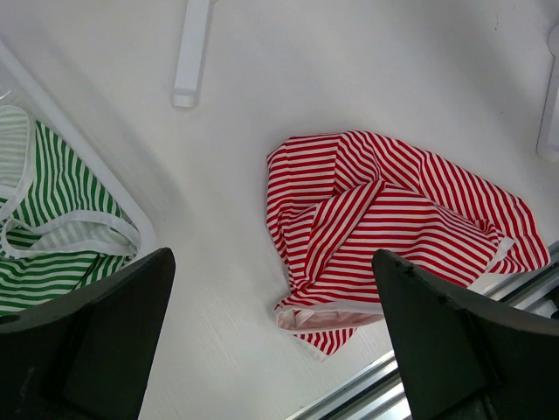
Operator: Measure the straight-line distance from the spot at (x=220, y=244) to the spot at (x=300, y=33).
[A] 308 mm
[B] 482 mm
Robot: A
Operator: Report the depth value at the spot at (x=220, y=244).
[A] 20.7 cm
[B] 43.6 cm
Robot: B
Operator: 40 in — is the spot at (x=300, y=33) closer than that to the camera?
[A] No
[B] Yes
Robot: B
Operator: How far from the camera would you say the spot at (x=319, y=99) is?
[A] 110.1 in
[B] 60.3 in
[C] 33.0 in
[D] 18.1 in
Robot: D
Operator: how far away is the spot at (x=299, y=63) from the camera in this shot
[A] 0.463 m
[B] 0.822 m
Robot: A
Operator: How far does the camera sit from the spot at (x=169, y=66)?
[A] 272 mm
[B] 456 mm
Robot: B
